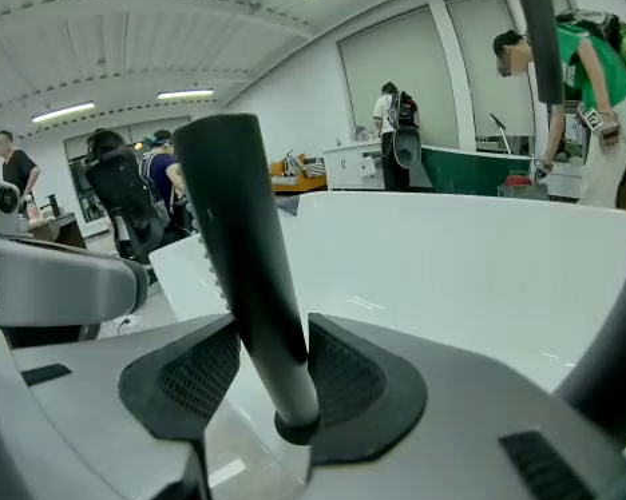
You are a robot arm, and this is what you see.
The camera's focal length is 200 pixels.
Operator: Okay, the handle at (241, 250) versus the point at (222, 71): which one's closer to the camera?
Robot: The handle at (241, 250) sits closer.
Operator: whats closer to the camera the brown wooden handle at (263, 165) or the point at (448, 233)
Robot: This photo doesn't show any brown wooden handle.
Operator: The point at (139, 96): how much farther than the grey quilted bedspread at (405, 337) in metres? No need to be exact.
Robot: I can't find the grey quilted bedspread in this picture.
